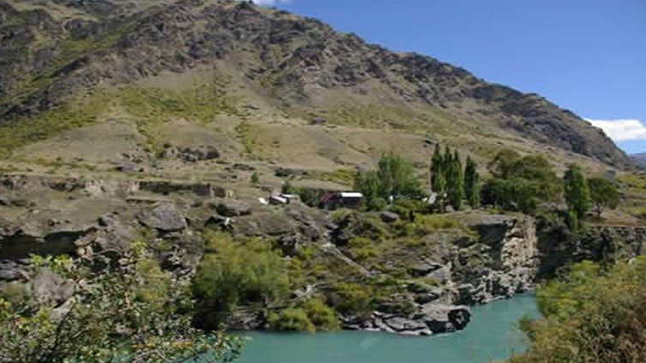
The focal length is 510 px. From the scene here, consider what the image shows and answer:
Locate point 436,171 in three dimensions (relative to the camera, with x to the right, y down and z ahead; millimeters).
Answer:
(15890, -1449, 70621)

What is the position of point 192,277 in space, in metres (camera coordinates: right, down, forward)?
(-11.62, 8.52, 45.18)

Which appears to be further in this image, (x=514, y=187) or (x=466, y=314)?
(x=514, y=187)

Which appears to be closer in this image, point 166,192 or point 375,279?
point 375,279

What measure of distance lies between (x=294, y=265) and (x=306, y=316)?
313 inches

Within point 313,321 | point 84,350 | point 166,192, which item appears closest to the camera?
point 84,350

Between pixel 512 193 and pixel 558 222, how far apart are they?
721 centimetres

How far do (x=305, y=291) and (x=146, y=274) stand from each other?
37.1 meters

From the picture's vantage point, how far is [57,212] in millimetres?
43129

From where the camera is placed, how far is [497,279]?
2291 inches

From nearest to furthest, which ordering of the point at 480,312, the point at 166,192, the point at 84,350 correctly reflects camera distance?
the point at 84,350 → the point at 480,312 → the point at 166,192

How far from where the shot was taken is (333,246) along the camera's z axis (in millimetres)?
54676

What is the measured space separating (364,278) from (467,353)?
13.5 m

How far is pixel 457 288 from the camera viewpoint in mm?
51729

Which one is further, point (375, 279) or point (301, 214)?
point (301, 214)

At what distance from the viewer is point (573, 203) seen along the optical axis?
7066 cm

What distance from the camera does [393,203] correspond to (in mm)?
67967

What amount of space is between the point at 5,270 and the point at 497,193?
60.0 m

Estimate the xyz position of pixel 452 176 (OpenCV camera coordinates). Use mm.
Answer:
(17266, -692, 67482)

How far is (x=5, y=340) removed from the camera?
738 centimetres

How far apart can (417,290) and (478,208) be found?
28.4 meters

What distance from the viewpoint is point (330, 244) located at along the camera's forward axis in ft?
180

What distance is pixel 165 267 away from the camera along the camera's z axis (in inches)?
1770
